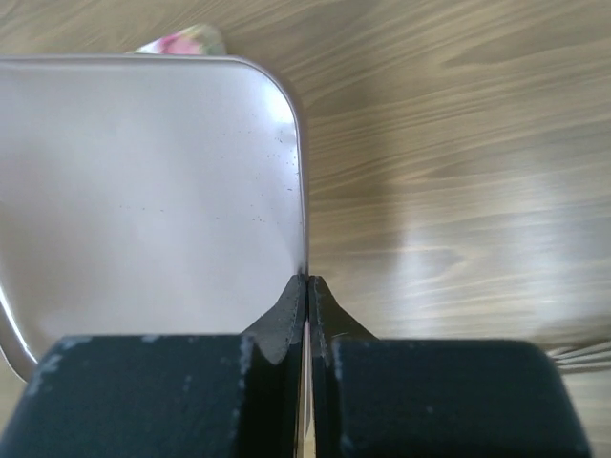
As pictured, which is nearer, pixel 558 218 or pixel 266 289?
pixel 266 289

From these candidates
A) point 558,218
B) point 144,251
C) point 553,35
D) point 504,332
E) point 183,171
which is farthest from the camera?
point 504,332

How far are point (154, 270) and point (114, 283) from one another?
30mm

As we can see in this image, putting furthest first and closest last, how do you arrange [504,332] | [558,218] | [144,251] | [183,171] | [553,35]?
1. [504,332]
2. [558,218]
3. [553,35]
4. [144,251]
5. [183,171]

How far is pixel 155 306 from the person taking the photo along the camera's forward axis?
20.1cm

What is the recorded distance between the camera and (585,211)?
26.7 cm

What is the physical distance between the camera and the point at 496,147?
0.908 feet

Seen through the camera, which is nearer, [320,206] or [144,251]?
[144,251]

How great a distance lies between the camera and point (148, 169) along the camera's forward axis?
0.565 ft

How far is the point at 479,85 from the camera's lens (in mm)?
272

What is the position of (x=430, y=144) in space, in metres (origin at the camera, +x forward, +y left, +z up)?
(0.292, -0.094, 0.069)

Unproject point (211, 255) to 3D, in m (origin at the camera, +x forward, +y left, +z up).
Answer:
(0.179, 0.047, -0.011)

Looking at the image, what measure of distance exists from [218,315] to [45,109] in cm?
12.5

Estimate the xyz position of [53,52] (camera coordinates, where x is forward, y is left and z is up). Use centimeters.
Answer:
(39.9, 27.7, 19.5)

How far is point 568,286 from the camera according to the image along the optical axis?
28.2 cm

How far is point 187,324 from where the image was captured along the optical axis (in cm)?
19.7

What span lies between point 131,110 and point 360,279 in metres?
0.235

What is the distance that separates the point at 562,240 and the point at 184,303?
0.269 m

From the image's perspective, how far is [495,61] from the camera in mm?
265

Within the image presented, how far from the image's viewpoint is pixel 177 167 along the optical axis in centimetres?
16.9

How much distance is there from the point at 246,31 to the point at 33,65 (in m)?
0.198

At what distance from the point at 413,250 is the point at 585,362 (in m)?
0.157

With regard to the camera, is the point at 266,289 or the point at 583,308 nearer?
the point at 266,289
